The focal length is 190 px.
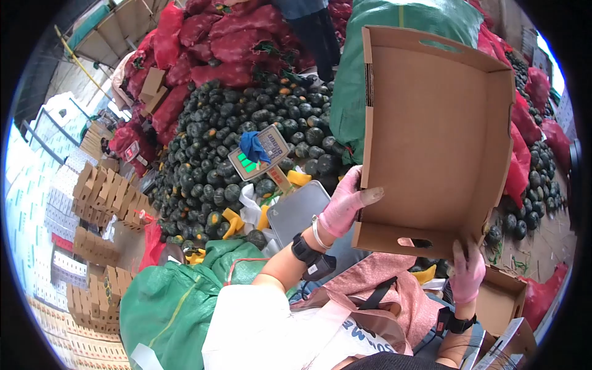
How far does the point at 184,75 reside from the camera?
1.408m

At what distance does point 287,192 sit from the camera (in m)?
0.976

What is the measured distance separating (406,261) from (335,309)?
278 millimetres

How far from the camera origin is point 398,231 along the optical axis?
31.9 cm

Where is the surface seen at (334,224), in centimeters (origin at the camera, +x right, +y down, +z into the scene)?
(6.9, 6.1, 29.8)

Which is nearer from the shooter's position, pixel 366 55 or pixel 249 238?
pixel 366 55

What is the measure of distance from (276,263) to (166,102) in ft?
6.548

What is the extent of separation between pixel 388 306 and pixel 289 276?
1.046ft

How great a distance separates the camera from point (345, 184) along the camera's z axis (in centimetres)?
31.1

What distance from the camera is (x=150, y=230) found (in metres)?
1.217

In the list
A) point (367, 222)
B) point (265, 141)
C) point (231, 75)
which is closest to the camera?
point (367, 222)

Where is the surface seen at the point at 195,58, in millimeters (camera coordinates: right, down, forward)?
(-926, -1237, 1321)

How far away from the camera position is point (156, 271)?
606 millimetres

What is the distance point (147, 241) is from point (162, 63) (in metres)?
1.682

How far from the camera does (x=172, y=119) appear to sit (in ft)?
5.185

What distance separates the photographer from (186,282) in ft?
1.874

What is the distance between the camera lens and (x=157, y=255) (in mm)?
1050

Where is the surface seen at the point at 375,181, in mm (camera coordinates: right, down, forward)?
(151, -11, 318)

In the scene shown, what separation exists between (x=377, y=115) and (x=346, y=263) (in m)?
0.330

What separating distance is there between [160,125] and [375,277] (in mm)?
2013

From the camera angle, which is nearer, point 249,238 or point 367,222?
point 367,222

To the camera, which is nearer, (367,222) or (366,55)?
(366,55)

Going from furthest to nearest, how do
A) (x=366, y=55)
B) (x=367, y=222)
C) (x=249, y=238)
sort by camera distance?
1. (x=249, y=238)
2. (x=367, y=222)
3. (x=366, y=55)
